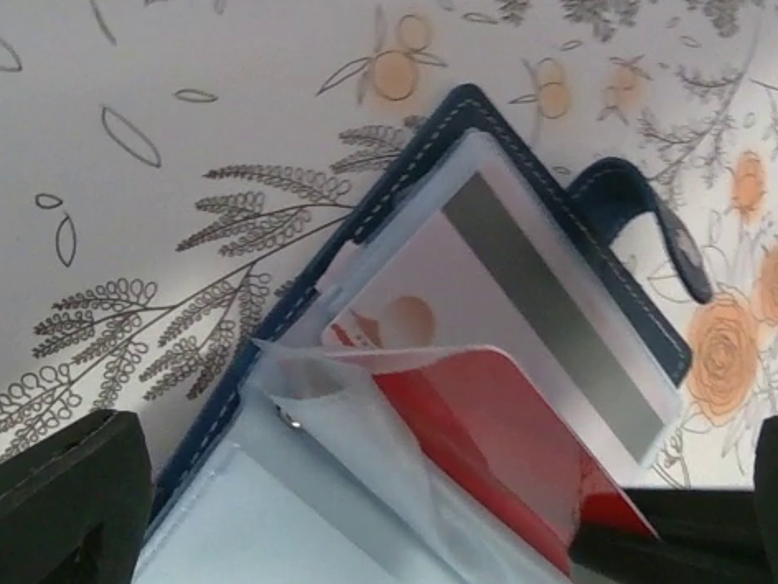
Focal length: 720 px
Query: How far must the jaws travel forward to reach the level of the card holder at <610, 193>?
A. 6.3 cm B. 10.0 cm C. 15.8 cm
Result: B
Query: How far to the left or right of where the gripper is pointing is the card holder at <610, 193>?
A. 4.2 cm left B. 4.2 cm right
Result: B
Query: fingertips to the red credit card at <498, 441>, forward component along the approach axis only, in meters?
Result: 0.018 m.
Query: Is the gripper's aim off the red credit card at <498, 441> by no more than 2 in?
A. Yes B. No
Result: A
